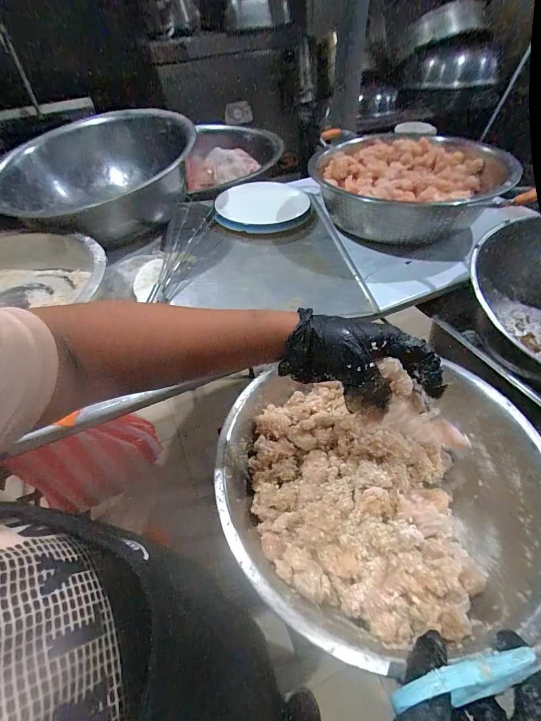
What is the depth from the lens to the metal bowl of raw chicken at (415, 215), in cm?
65.4
